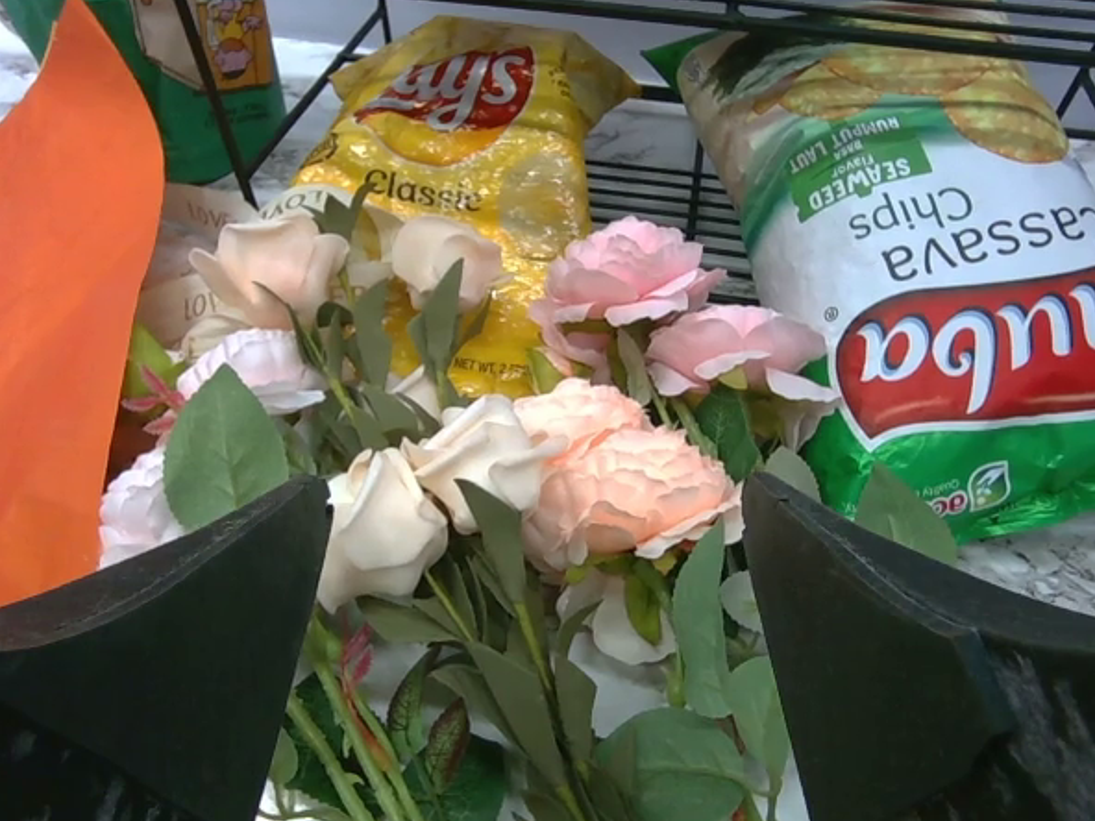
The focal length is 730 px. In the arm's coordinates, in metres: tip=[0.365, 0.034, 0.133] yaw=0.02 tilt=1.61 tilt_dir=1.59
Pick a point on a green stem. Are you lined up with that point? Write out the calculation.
Green stem: pixel (319, 749)
Going straight down, the gripper lands at: (532, 644)
Error right in the image ~ -0.060 m
Error up in the image ~ -0.022 m
Image right, in the arm's axes = (cos(yaw), sin(yaw)) = (cos(0.02), sin(0.02)) = (1.000, 0.020)
Image up, in the arm's axes = (-sin(yaw), cos(yaw)) = (-0.020, 1.000)
Move = error right * image right + error up * image up = -0.060 * (1.000, 0.020) + (-0.022) * (-0.020, 1.000) = (-0.060, -0.023) m
Target = tip + move = (0.365, 0.034) + (-0.060, -0.023) = (0.305, 0.011) m
Distance to move = sqrt((-0.060)**2 + (-0.023)**2) = 0.064 m
Lined up (within 0.02 m)? 0.064 >= 0.02, so no
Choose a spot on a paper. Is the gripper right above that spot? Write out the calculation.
Paper: pixel (63, 185)
Going straight down, the gripper lands at: (532, 644)
Error right in the image ~ -0.233 m
Error up in the image ~ 0.227 m
Image right, in the arm's axes = (cos(yaw), sin(yaw)) = (cos(0.02), sin(0.02)) = (1.000, 0.020)
Image up, in the arm's axes = (-sin(yaw), cos(yaw)) = (-0.020, 1.000)
Move = error right * image right + error up * image up = -0.233 * (1.000, 0.020) + 0.227 * (-0.020, 1.000) = (-0.238, 0.222) m
Target = tip + move = (0.365, 0.034) + (-0.238, 0.222) = (0.127, 0.256) m
Distance to move = sqrt((-0.238)**2 + 0.222**2) = 0.325 m
Lined up (within 0.02 m)? 0.325 >= 0.02, so no
